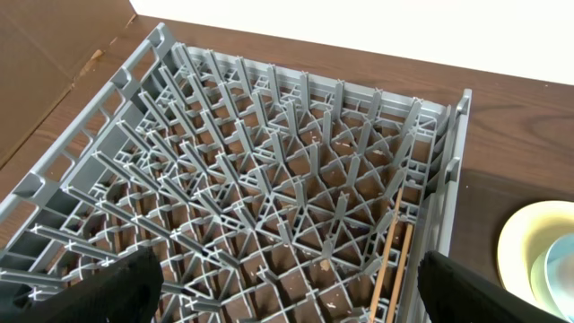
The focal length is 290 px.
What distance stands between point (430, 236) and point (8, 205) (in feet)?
1.649

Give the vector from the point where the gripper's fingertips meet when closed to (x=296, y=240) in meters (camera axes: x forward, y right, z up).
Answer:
(0.288, 0.010, -0.070)

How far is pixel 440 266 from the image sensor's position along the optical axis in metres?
0.084

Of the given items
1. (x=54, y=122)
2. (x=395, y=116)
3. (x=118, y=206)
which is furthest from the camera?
(x=54, y=122)

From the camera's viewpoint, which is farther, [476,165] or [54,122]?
[54,122]

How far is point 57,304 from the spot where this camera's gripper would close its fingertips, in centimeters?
5.9

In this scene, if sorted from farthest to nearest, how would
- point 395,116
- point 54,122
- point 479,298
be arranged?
point 54,122, point 395,116, point 479,298

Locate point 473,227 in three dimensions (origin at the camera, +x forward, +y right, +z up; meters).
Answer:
(0.381, 0.244, -0.087)

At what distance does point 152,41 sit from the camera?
0.478m

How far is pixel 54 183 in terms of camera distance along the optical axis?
38.9 centimetres

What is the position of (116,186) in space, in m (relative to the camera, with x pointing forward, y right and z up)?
(0.439, -0.262, -0.037)

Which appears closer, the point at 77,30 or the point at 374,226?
the point at 374,226

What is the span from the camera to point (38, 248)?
391 mm

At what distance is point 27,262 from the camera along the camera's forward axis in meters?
0.382

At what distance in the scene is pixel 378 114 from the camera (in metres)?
0.470

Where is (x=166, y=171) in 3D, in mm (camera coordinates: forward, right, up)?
(447, -189, -15)

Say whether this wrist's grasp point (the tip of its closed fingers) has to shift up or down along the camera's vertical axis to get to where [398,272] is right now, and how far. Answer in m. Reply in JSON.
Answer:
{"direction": "down", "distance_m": 0.099}

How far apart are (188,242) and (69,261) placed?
18.1cm

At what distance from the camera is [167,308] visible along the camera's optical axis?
354mm

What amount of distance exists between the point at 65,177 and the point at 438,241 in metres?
0.475

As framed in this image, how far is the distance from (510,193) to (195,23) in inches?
26.21

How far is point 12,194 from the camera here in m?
0.360

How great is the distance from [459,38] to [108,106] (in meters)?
0.576

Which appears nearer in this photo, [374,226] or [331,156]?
[374,226]

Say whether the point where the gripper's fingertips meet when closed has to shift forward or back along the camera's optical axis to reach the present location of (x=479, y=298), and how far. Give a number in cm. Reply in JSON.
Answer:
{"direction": "back", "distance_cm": 2.8}

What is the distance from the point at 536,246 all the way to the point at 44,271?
64.5cm

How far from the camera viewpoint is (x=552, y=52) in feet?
1.481
